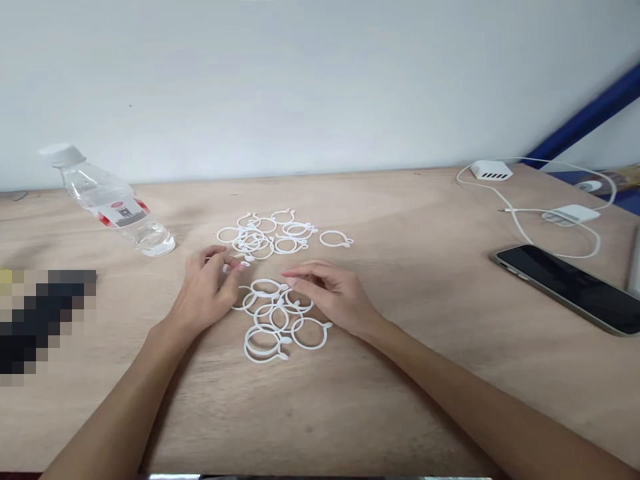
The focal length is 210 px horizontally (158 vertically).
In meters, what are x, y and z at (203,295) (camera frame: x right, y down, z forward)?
(-0.129, 0.083, 0.206)

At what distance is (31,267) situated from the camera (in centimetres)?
24.4

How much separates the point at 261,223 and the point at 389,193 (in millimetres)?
293

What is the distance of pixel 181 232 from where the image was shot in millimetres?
348

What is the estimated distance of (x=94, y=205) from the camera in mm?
177

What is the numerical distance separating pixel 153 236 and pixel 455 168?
0.74 m

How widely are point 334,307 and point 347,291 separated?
2.7 cm

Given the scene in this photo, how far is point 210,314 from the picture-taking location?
0.20 metres

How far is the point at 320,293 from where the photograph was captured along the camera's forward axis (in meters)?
0.23

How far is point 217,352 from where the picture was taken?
0.23m

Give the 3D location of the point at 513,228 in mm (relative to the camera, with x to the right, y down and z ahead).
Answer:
(321, -28, 472)

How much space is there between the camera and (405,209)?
472 mm

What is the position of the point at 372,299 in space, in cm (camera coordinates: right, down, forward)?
(6.7, 10.8, 32.1)

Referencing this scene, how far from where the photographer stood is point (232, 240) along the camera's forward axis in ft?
1.12

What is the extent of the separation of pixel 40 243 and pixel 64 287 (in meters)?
0.20

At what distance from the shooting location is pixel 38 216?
0.31 metres

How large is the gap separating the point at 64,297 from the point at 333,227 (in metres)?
0.46
